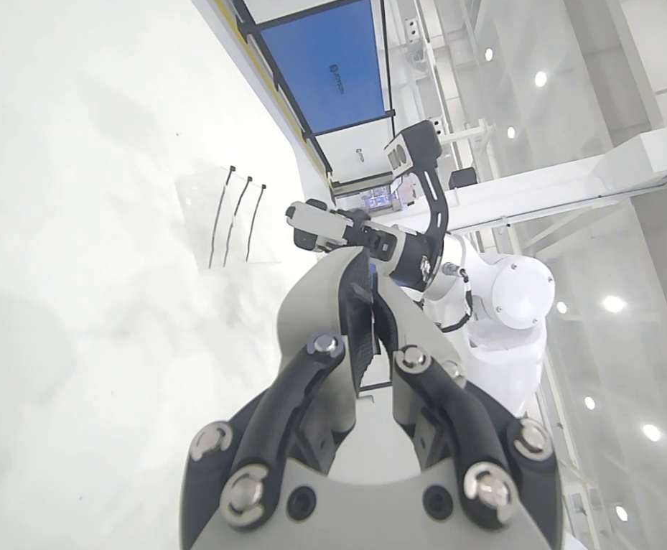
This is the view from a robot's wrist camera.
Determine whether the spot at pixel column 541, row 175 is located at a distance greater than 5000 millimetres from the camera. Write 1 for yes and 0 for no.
0
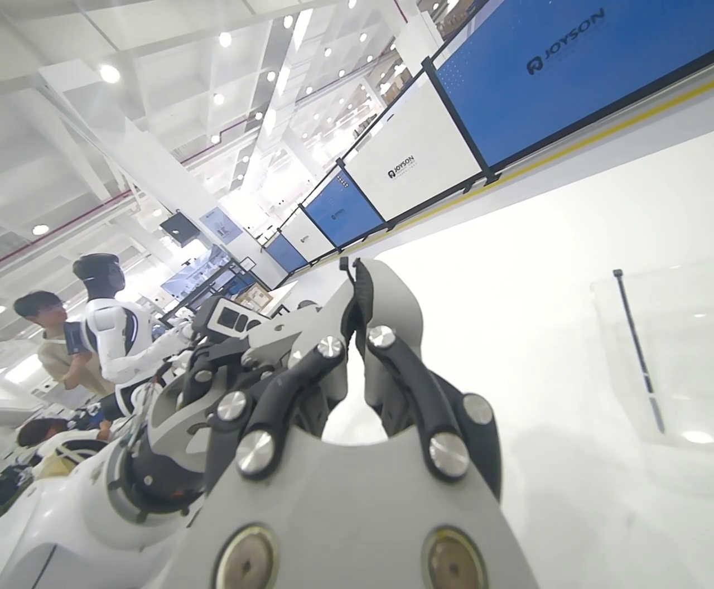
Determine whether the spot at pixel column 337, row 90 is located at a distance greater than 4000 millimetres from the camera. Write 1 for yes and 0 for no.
1
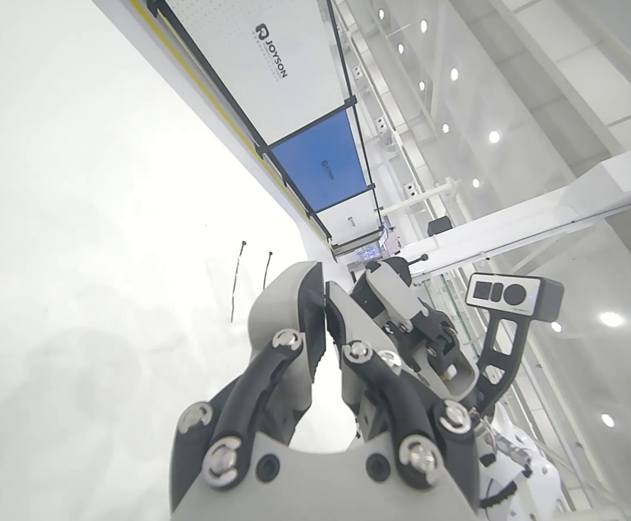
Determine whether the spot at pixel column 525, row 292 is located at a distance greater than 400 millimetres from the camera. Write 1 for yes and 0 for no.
0
